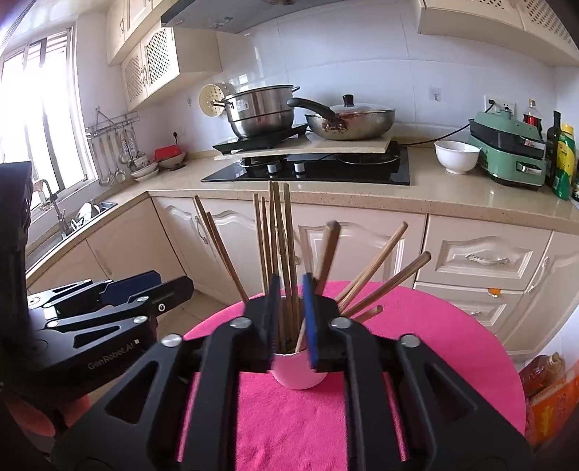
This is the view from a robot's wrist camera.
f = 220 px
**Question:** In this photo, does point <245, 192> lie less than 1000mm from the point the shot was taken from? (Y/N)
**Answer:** Y.

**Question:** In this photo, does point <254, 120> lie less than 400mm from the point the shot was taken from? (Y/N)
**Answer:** N.

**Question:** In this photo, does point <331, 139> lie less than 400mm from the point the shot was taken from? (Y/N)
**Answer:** N.

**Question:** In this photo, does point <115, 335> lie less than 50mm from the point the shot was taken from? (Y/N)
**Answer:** N.

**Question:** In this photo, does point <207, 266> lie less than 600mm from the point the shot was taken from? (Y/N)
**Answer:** N.

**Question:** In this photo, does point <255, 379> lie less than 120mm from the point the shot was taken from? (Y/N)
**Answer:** N.

